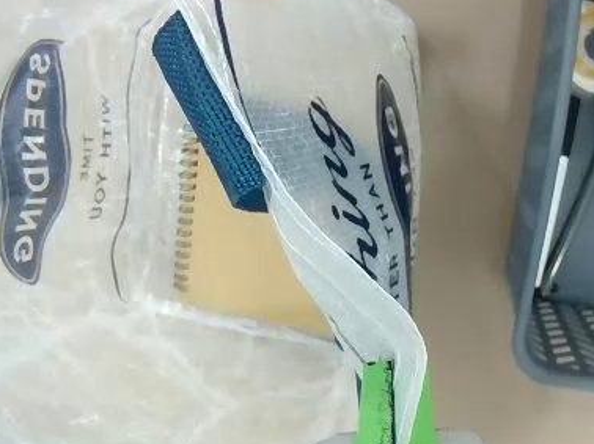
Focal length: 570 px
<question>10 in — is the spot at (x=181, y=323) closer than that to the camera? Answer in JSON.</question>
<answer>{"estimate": false}</answer>
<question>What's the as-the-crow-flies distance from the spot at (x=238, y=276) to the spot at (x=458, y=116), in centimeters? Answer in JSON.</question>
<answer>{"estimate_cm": 18.9}</answer>
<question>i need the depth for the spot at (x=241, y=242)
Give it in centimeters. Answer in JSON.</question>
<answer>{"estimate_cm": 40.1}</answer>
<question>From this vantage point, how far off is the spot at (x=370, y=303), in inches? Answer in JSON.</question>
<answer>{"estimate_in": 4.8}</answer>
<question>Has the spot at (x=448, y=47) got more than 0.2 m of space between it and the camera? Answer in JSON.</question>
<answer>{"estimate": true}</answer>
